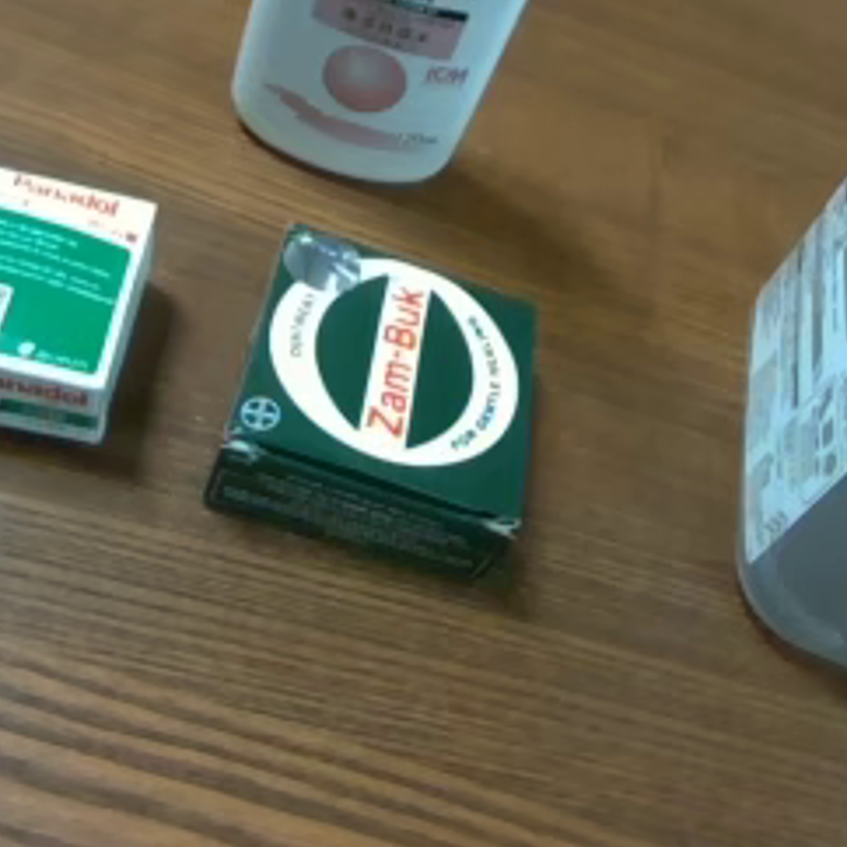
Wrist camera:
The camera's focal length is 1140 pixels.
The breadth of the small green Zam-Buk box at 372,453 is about 6.0 cm.
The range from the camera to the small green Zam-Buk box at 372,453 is 22.6 cm.
